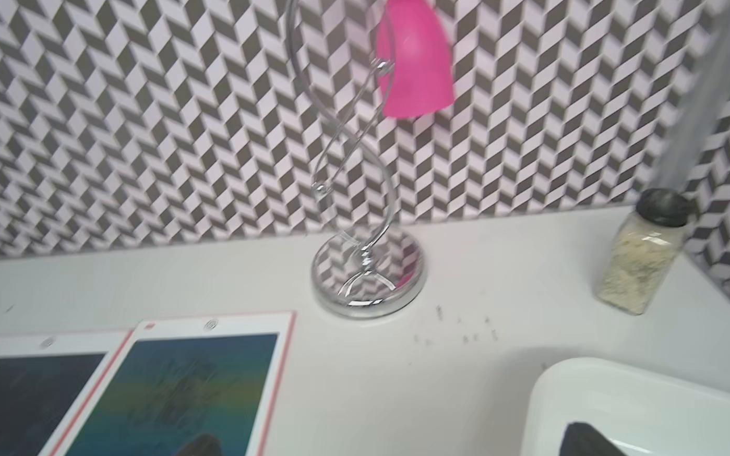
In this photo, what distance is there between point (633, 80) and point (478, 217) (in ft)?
0.797

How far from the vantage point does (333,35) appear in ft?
1.405

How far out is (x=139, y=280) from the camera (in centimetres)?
45.2

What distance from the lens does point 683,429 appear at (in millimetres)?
247

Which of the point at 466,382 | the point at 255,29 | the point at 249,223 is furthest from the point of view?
the point at 249,223

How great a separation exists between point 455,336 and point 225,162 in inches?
14.92

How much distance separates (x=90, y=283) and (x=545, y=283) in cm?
57.4

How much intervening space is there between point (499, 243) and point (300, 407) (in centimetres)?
29.4

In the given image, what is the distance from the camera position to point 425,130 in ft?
1.584

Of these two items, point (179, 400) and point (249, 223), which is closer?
point (179, 400)

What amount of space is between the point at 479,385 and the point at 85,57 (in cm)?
55.5

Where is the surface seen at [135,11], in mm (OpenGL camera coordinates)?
(-261, 228, -401)

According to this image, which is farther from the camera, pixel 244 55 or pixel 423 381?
pixel 244 55

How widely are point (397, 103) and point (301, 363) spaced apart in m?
0.269

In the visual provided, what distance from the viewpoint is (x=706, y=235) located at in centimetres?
46.2

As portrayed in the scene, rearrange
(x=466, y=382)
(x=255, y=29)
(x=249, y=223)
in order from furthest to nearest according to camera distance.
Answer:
(x=249, y=223) > (x=255, y=29) > (x=466, y=382)

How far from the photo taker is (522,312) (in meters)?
0.363

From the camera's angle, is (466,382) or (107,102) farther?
(107,102)

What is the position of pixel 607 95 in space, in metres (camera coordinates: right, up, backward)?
(0.310, 0.157, -0.466)

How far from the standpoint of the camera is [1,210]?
1.727ft

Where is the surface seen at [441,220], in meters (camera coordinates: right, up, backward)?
(0.114, 0.009, -0.531)

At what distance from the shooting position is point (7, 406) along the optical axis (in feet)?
1.059

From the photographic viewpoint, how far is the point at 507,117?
18.72 inches
